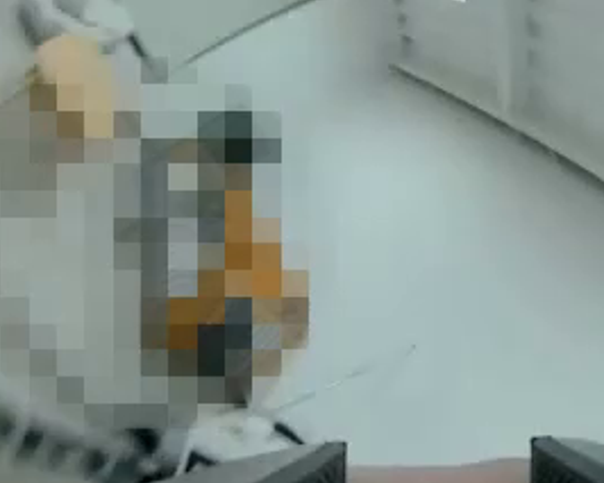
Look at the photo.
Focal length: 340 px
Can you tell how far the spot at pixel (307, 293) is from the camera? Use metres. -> Estimated at 2.305 metres.
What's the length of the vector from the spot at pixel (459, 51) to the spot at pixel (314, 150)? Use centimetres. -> Close to 167.6 centimetres.
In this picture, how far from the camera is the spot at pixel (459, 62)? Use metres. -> 2.885 metres from the camera.
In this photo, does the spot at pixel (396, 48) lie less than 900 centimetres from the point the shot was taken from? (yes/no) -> yes
